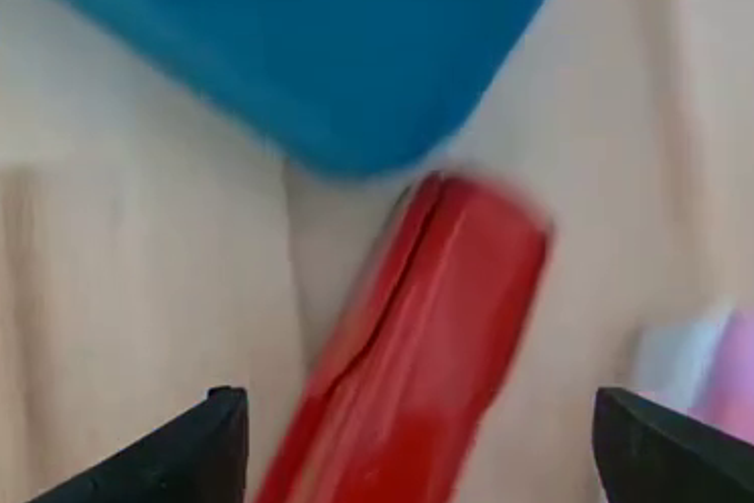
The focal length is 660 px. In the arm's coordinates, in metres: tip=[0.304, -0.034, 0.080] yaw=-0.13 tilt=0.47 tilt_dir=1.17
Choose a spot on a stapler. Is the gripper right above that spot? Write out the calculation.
Stapler: at (386, 414)
Spot straight below the gripper: (392, 412)
Gap right in the picture ≈ -0.002 m
Gap up in the picture ≈ 0.000 m
Picture right, in the arm's axes = (cos(yaw), sin(yaw)) = (cos(-0.13), sin(-0.13)) = (0.992, -0.130)
Picture up, in the arm's axes = (-sin(yaw), cos(yaw)) = (0.130, 0.992)
Move = gap right · picture right + gap up · picture up = -0.002 · (0.992, -0.130) + 0.000 · (0.130, 0.992) = (-0.002, 0.000) m
New position = tip + move = (0.304, -0.034) + (-0.002, 0.000) = (0.302, -0.034) m
Distance to move = √((-0.002)² + 0.000²) = 0.002 m
Lined up (within 0.02 m)? 0.002 < 0.02, so yes
